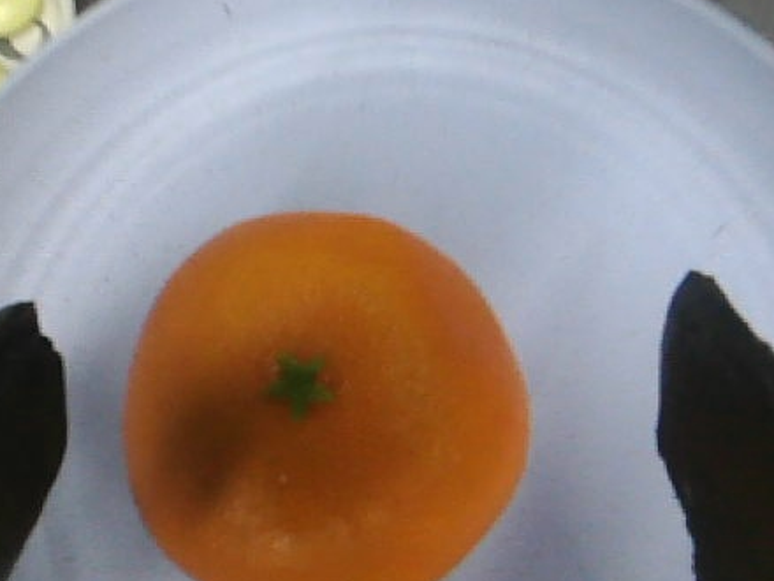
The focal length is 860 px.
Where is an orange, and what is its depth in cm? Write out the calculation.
Position in the image: (329, 419)
Opposite edges: (197, 580), (441, 255)
Apparent size = √((441 − 197)² + (580 − 255)²) = 406 px
Real size ≈ 6.6 cm
Distance = focal length × real size ÷ apparent size = 860 × 6.6 ÷ 406 = 14.0 cm
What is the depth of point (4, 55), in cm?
22.6
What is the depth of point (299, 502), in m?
0.132
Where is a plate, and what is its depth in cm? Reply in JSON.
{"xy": [509, 92], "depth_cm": 22.2}
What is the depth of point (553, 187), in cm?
21.6
